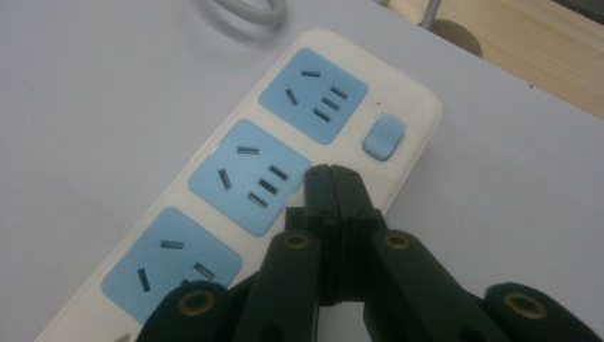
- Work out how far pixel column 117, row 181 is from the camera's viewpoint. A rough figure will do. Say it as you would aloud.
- fourteen centimetres
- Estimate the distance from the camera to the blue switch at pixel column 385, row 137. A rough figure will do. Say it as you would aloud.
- twelve centimetres
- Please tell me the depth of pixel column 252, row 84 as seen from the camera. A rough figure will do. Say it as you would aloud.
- sixteen centimetres
